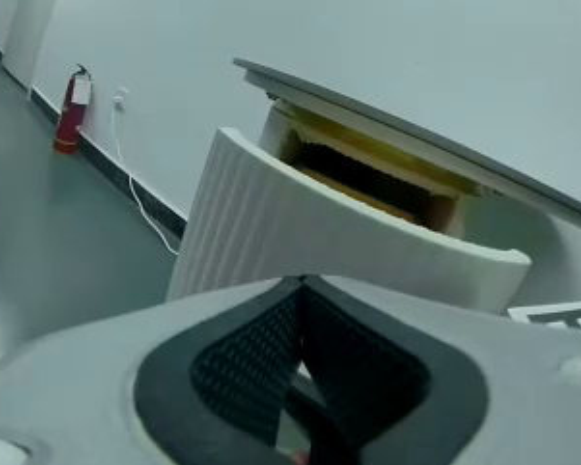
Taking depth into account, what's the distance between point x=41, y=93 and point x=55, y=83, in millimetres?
251 mm

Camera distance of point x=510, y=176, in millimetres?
225 mm

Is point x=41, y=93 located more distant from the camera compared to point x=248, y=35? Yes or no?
Yes

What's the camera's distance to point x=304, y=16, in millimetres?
796 mm

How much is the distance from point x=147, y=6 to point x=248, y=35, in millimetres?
671 mm

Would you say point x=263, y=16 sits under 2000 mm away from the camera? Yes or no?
Yes

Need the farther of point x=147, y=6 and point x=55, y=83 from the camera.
Point x=55, y=83

